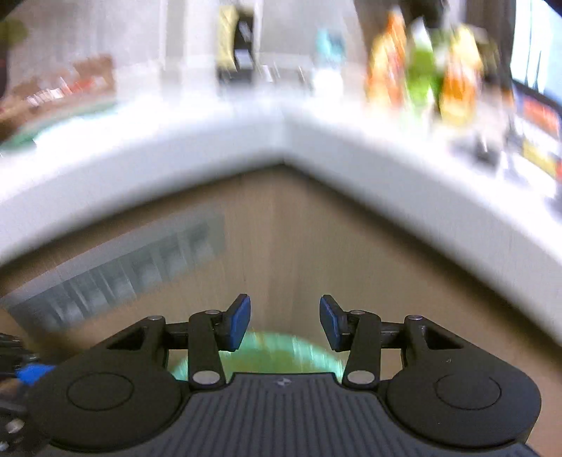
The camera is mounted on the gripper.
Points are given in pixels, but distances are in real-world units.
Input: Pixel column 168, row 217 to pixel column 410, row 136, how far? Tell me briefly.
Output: Close to 29.1 centimetres.
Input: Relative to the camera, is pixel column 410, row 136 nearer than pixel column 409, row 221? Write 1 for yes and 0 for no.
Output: 0
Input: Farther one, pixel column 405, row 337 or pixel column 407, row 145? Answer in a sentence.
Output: Pixel column 407, row 145 is farther.
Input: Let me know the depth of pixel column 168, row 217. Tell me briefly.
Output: 26.3 centimetres from the camera.
